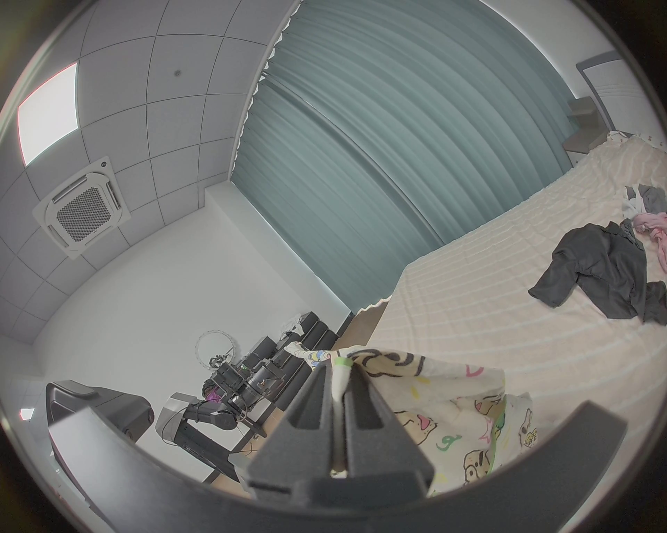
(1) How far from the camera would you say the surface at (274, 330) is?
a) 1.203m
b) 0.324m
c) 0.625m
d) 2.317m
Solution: d)
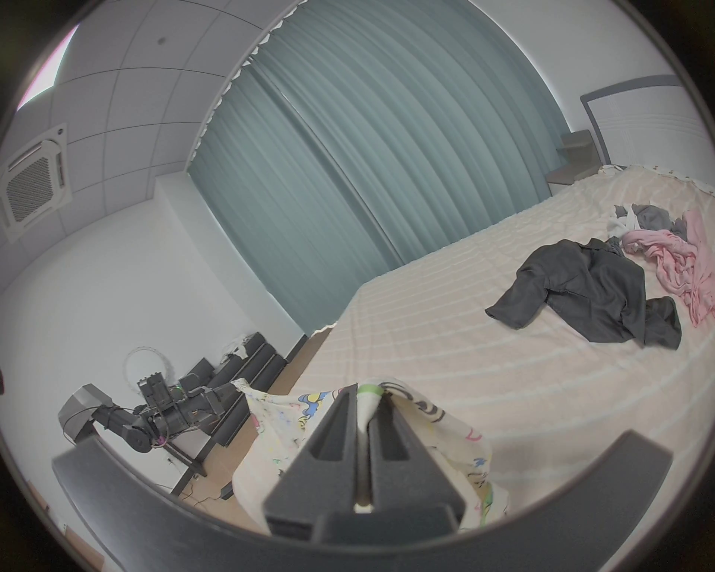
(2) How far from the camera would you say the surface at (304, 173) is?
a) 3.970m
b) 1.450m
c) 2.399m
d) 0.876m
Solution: b)
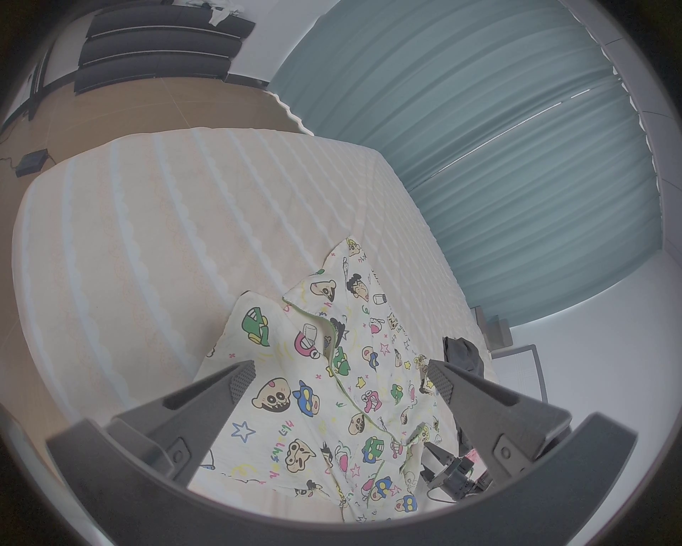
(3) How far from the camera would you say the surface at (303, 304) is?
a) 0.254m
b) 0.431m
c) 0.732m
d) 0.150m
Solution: a)
